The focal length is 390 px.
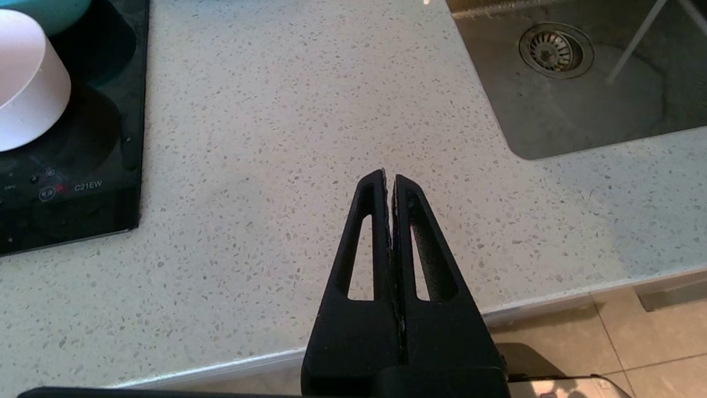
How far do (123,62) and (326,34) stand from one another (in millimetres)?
189

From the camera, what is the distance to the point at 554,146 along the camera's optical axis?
0.969 feet

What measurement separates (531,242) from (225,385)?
23.4cm

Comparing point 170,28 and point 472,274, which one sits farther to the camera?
point 170,28

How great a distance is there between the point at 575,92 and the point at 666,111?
0.226ft

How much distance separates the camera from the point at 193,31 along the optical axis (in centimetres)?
35.9

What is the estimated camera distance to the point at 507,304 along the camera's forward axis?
252 mm

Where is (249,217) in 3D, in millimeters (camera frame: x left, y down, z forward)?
(77, 13, 284)

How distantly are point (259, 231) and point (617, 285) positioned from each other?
0.248 meters

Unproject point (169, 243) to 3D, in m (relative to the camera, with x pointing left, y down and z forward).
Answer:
(0.136, 0.033, 0.279)

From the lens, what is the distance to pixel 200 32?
35.9 cm

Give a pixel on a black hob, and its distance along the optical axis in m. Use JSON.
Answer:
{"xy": [56, 185], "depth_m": 0.296}

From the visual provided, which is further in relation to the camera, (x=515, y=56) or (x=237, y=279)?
(x=515, y=56)

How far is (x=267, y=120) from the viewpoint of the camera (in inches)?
12.46

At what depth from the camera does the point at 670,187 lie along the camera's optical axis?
27.8 cm

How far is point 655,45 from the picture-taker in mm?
342

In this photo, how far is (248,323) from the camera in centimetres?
25.4
